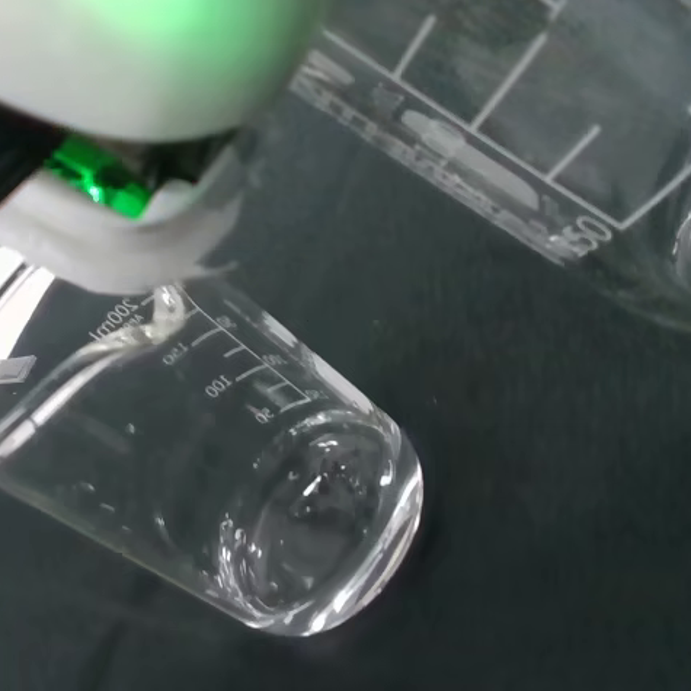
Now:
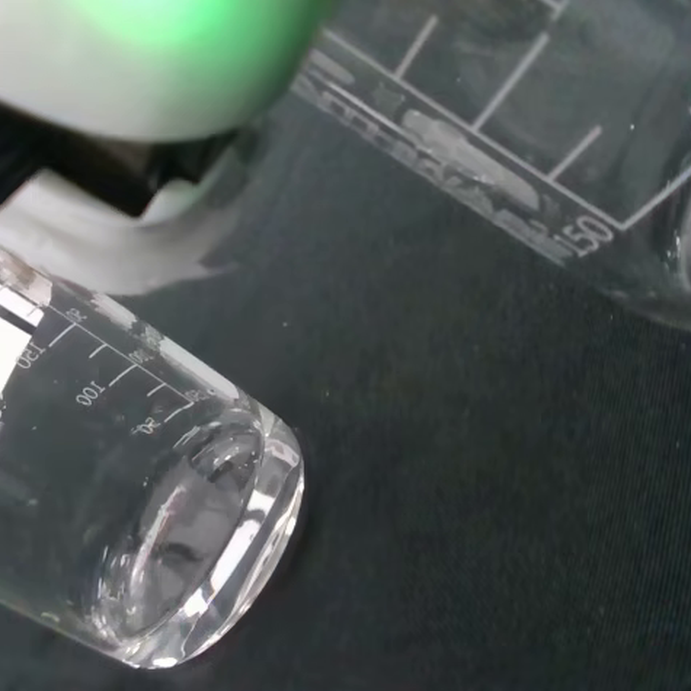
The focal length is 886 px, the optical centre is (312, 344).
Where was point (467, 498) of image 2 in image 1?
[605, 527]
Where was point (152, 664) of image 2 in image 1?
[287, 634]
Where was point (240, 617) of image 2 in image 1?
[375, 597]
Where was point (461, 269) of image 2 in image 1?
[575, 301]
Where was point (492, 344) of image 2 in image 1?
[617, 384]
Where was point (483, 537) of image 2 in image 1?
[626, 566]
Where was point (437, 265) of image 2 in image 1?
[546, 291]
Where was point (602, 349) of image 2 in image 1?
out of view
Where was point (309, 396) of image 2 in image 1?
[416, 397]
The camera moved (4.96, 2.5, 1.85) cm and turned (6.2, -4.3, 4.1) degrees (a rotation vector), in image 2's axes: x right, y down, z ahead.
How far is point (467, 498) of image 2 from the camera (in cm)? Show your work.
Match in image 1: (605, 527)
Lens distortion: small
Corrected for the turn = (605, 527) rotated by (-6.2, 4.3, -4.1) degrees = (707, 611)
Shift in x = 707 − 467 = 240 px
Pixels from centre = 707 − 312 = 395 px
Depth = (focal length × move right − pixels from centre × move ahead) ÷ shift = (886 × 4.96 − 395 × 1.85) ÷ 240 = (4394.56 − 730.75) ÷ 240 = 3663.81 ÷ 240 = 15.3 cm
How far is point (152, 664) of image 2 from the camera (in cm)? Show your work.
Match in image 1: (287, 634)
Lens distortion: small
Corrected for the turn = (287, 634) rotated by (-6.2, 4.3, -4.1) degrees = (379, 744)
Shift in x = 379 − 152 = 227 px
Pixels from centre = 379 − 312 = 67 px
Depth = (focal length × move right − pixels from centre × move ahead) ÷ shift = (886 × 4.96 − 67 × 1.85) ÷ 227 = (4394.56 − 123.95) ÷ 227 = 4270.61 ÷ 227 = 18.8 cm
